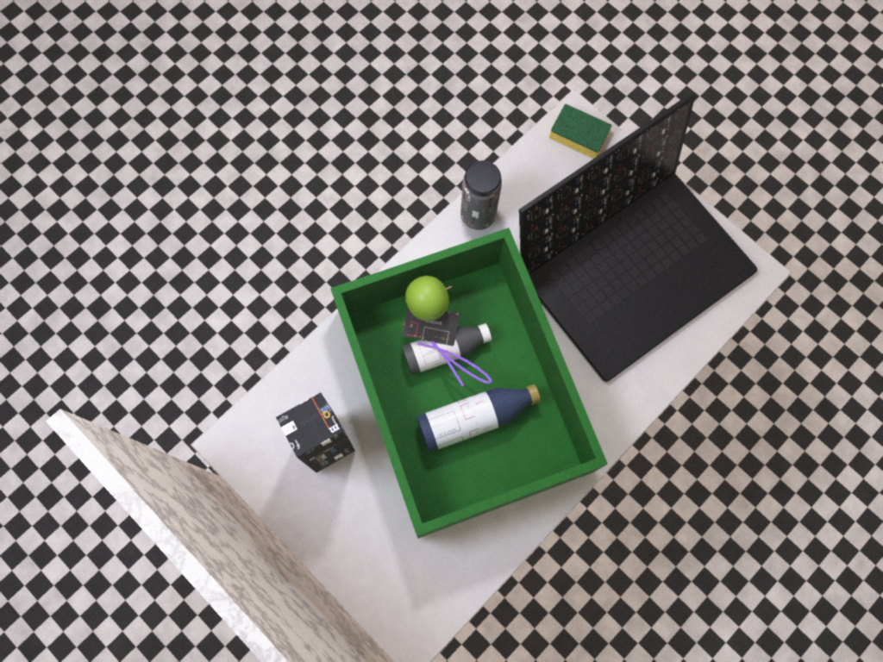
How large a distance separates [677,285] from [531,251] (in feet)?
0.881

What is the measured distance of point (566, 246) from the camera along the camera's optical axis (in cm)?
142.9

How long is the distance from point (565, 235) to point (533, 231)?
0.107 meters

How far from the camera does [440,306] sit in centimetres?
128.8

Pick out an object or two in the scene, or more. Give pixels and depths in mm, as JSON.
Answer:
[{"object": "jar", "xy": [480, 195], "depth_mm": 1322}]

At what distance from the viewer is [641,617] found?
6.352ft

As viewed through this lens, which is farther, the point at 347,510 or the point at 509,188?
the point at 509,188

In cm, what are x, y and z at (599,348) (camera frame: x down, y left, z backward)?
(2.9, -26.4, -139.0)

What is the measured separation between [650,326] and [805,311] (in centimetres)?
94.5

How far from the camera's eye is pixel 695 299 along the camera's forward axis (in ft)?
4.642

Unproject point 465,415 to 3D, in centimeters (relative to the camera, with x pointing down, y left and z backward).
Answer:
(13.2, -3.7, -130.5)

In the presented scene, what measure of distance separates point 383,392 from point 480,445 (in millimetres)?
182

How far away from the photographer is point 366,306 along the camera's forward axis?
1402 mm

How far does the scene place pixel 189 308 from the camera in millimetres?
2129

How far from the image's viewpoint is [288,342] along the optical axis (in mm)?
2107

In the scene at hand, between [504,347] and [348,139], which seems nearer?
[504,347]

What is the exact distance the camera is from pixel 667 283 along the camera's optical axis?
142.2 centimetres

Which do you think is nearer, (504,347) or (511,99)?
(504,347)
